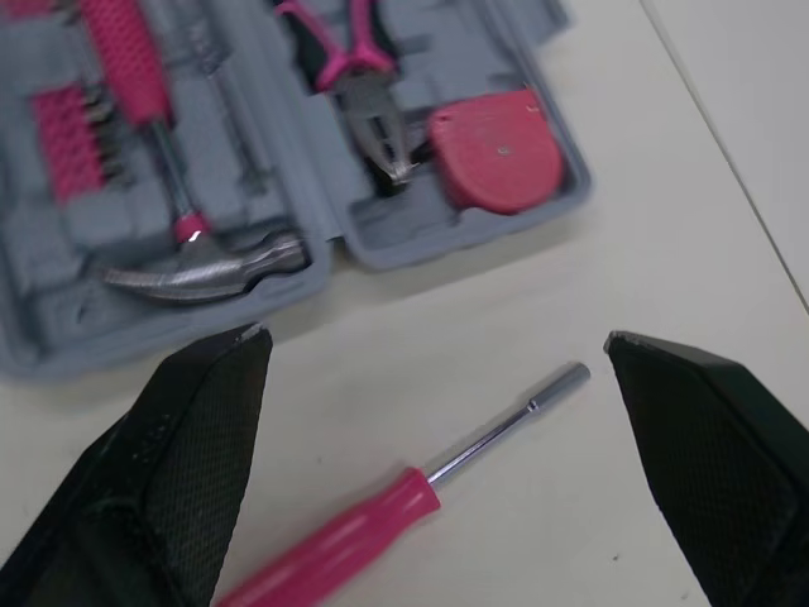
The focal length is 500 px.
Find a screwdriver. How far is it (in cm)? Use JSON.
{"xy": [301, 578], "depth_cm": 17.3}
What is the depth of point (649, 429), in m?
0.088
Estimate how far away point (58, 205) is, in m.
0.185
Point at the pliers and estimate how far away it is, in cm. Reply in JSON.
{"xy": [360, 75], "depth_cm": 21.9}
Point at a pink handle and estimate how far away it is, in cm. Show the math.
Position in the image: (128, 51)
Opposite edges: (104, 68), (156, 49)
Size in pixels = sqrt((156 - 104)**2 + (68 - 49)**2) = 55 px
True size ~ 2.2 cm
Distance from the camera = focal length * true size / size in pixels = 500 * 2.2 / 55 = 20.0 cm
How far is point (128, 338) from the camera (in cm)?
17.8
